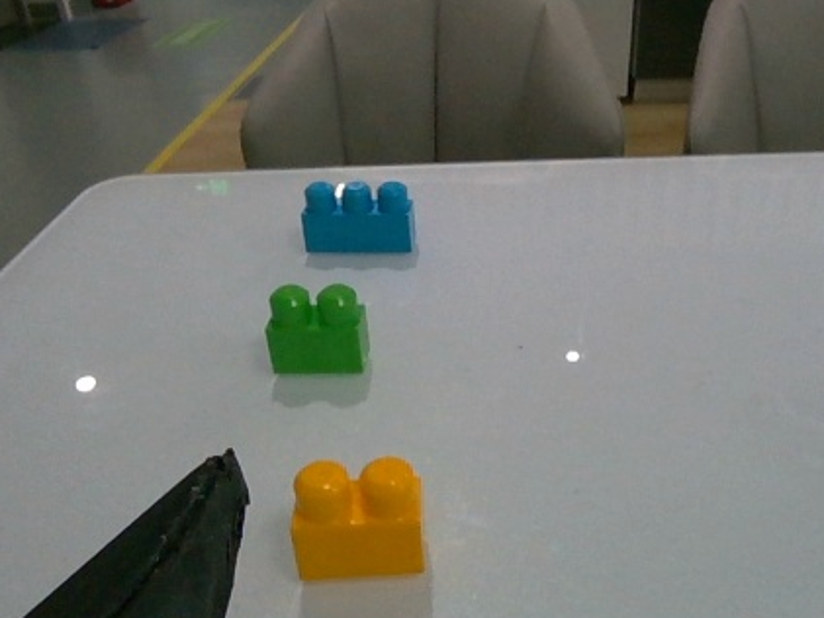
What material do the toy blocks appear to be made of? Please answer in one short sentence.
The toy blocks appear to be made of plastic.

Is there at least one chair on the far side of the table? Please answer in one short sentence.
Yes, there is a chair on the far side of the table.

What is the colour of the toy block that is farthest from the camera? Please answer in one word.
Blue

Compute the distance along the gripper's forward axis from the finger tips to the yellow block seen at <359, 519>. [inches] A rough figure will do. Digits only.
7

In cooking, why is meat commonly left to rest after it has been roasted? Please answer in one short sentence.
Resting helps the meat to retain its juices when it is carved.

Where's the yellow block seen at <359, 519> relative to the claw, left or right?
left

